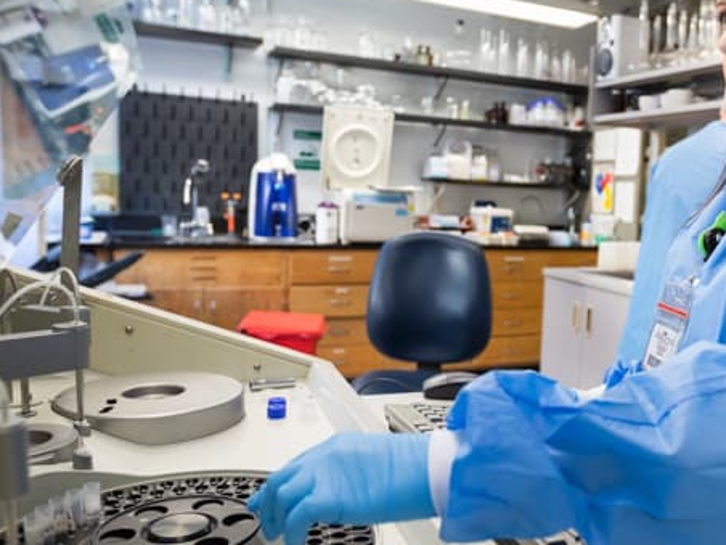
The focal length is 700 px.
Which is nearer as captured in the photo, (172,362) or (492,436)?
(492,436)

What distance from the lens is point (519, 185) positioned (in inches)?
212

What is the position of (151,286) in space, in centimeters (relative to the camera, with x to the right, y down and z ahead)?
(-104, 7, 374)

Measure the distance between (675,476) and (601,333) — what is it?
2.59 metres

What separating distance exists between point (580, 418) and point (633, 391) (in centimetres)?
6

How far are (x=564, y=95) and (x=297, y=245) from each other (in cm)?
276

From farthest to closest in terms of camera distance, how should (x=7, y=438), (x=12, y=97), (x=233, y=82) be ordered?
(x=233, y=82) → (x=12, y=97) → (x=7, y=438)

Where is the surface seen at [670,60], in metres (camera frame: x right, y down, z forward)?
(1.50, -1.04, 3.23)

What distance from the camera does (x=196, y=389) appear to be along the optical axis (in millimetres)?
991

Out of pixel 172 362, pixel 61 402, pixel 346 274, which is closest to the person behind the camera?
pixel 61 402

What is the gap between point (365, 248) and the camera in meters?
4.03

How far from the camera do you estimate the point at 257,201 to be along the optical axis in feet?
13.8

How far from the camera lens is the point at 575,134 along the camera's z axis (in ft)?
17.7

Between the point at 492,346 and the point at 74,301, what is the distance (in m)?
3.72

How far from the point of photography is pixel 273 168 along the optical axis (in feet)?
13.9

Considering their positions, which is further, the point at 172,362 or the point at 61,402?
the point at 172,362

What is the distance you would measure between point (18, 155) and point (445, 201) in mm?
4050

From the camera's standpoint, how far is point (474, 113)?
210 inches

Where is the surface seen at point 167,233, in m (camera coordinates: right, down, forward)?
(-1.05, -0.21, 4.09)

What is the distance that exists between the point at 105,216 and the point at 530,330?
254 cm

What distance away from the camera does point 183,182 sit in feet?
15.4

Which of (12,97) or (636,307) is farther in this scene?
(12,97)

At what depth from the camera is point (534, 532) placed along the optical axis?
51 cm
